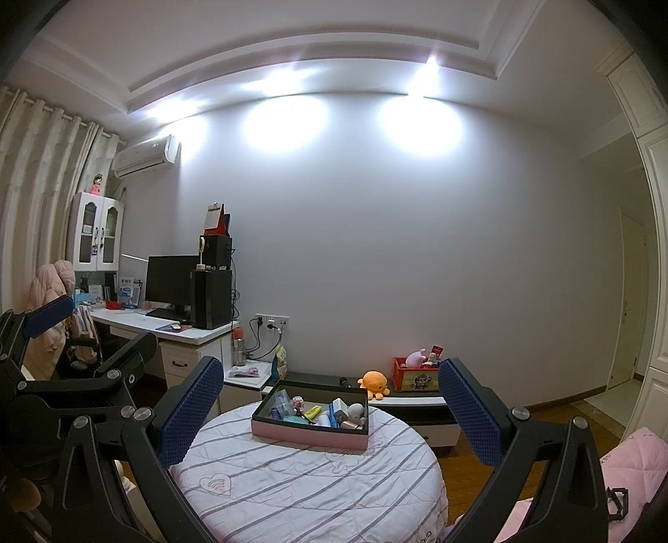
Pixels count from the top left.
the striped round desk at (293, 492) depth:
0.36 meters
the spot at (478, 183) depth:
1.55 meters
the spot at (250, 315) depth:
1.75 meters
